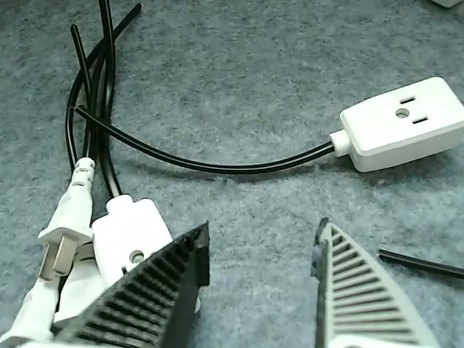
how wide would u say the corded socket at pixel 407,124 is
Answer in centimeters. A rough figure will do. 3 centimeters
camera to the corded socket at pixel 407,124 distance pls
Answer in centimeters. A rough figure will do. 17 centimeters
